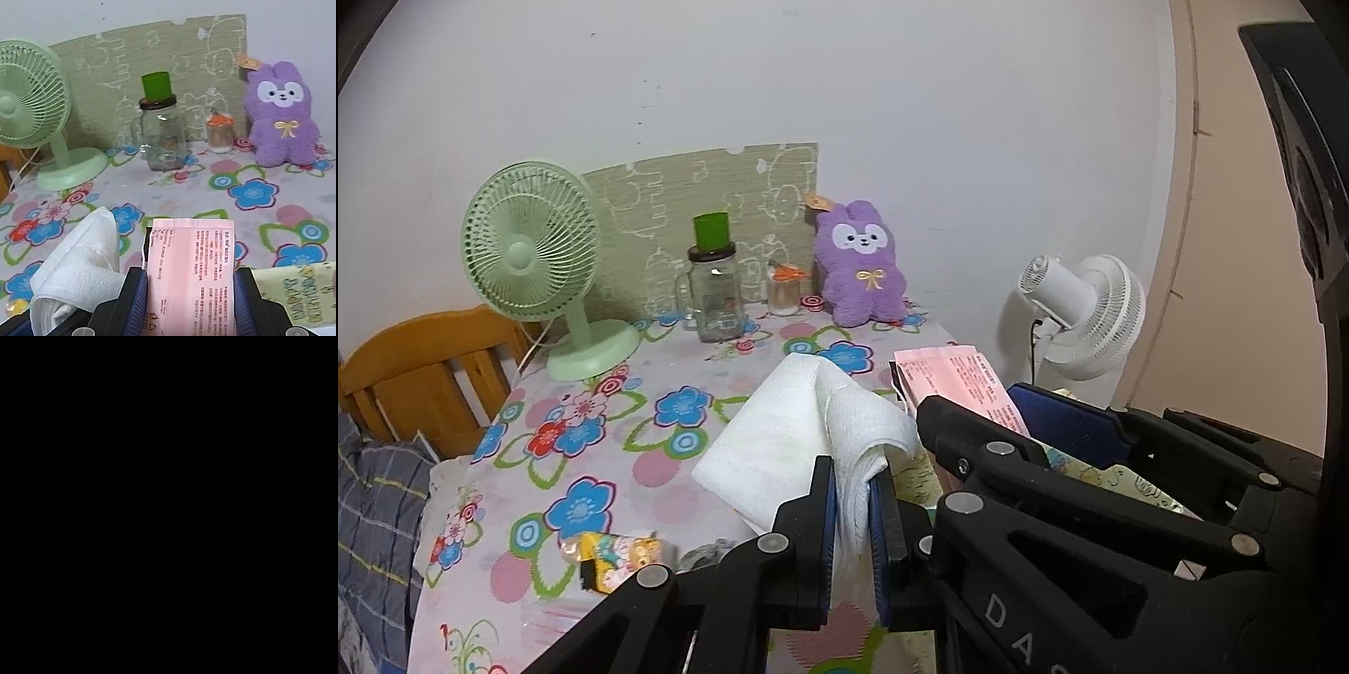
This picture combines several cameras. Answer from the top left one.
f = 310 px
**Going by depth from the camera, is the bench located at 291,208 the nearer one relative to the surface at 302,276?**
no

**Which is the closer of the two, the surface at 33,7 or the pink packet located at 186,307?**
The pink packet located at 186,307 is in front.

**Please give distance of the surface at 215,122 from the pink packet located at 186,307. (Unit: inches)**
Best guess: 20.0 in.

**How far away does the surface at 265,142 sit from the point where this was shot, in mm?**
549 mm, roughly.

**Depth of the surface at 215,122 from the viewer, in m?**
I'd estimate 0.591 m.

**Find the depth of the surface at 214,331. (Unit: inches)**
Roughly 4.1 in from the viewpoint.

